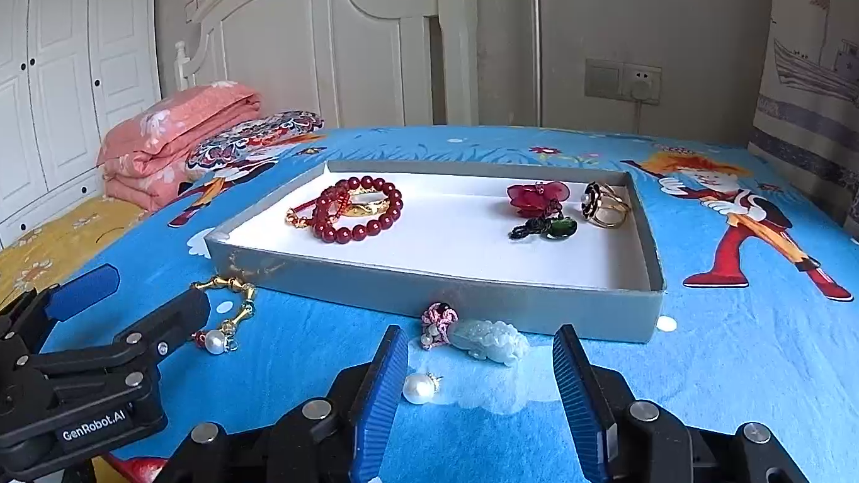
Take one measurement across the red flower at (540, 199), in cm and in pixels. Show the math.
Real span ≈ 4.4 cm
Edge pixels: (510, 202), (567, 197)
Span in the image = √((567 − 510)² + (202 − 197)²) = 57 px
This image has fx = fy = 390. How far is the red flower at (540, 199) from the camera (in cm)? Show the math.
Depth = focal length × real span ÷ span in the image = 390 × 4.4 ÷ 57 = 30.1 cm
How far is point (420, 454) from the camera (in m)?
0.132
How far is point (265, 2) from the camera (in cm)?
96.3
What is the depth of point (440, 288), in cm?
18.5
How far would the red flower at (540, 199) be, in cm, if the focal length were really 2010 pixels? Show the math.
Depth = focal length × real span ÷ span in the image = 2010 × 4.4 ÷ 57 = 155.2 cm
